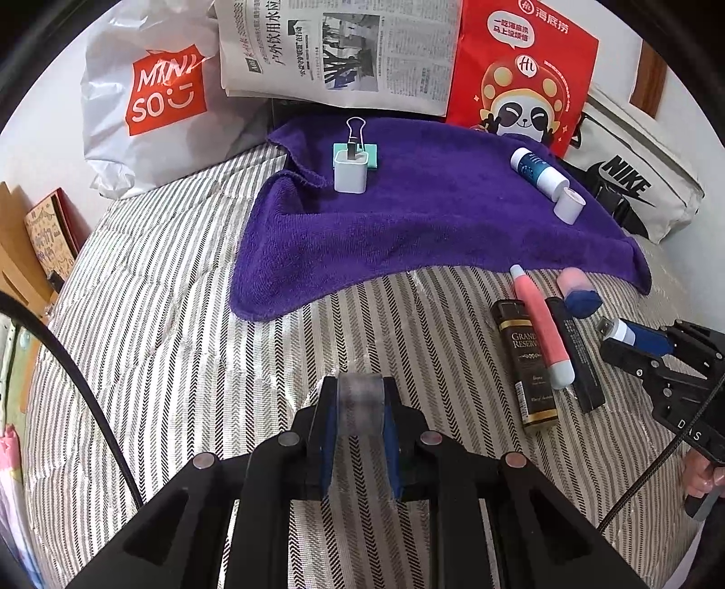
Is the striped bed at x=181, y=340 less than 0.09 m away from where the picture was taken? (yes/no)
No
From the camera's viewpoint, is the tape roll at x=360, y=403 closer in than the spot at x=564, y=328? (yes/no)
Yes
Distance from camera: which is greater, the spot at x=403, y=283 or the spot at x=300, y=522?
The spot at x=403, y=283
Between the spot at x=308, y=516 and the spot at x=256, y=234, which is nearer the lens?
The spot at x=308, y=516
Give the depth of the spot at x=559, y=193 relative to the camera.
About 0.232 m
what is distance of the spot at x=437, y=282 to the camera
About 0.165 m
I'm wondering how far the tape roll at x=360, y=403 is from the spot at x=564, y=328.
About 0.132 m
